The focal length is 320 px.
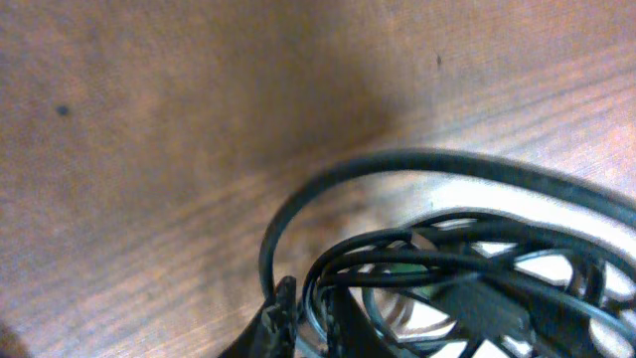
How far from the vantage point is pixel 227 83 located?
5.32 inches

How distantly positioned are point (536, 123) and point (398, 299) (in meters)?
0.123

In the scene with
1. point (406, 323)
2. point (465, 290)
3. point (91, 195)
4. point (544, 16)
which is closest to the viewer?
point (465, 290)

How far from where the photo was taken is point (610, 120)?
193mm

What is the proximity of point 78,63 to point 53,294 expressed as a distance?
8.8 centimetres

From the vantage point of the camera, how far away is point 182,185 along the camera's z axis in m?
0.131

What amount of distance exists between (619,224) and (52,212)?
0.960ft

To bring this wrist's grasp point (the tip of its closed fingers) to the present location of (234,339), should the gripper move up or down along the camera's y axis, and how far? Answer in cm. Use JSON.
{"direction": "down", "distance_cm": 3.5}

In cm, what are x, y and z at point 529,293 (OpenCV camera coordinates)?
(6.2, 3.3, 9.3)

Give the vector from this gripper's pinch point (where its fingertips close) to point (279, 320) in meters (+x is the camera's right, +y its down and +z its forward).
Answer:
(-0.007, -0.004, -0.027)

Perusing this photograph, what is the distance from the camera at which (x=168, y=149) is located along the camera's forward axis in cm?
13.0

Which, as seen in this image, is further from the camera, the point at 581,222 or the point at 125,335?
the point at 581,222

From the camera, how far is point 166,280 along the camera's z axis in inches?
5.11

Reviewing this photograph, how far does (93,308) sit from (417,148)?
0.154 meters

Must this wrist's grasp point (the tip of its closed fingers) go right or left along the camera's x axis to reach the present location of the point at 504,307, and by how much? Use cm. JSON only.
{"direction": "right", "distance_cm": 5.6}

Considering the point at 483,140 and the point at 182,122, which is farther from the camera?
the point at 483,140

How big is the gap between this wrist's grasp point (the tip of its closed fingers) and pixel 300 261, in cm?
5.0

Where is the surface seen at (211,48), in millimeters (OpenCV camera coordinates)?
(-45, -55, 133)

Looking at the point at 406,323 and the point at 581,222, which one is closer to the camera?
the point at 406,323

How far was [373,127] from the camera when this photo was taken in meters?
0.153

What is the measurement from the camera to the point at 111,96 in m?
0.124

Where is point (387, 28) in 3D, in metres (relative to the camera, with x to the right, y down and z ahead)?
(0.033, -0.072, 0.154)

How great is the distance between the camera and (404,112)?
6.18 inches

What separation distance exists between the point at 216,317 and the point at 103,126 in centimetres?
8.9

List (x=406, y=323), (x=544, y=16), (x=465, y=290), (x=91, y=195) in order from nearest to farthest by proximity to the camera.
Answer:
1. (x=465, y=290)
2. (x=91, y=195)
3. (x=406, y=323)
4. (x=544, y=16)

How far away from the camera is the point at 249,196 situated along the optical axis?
13.8 cm
